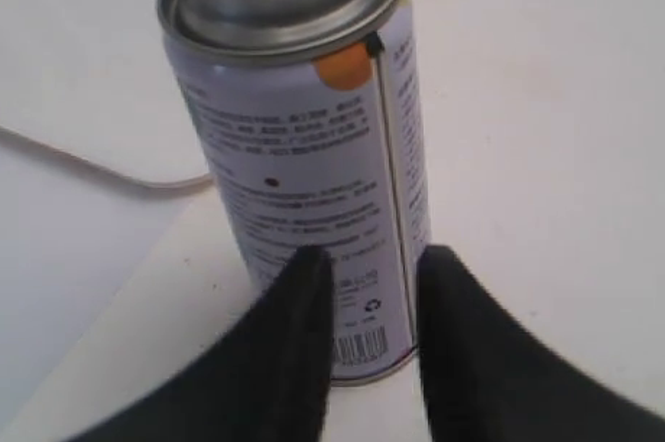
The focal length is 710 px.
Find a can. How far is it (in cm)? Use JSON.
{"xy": [292, 111], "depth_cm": 15.4}
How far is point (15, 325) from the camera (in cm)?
26.8
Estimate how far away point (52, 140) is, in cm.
34.4
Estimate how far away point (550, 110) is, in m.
0.340
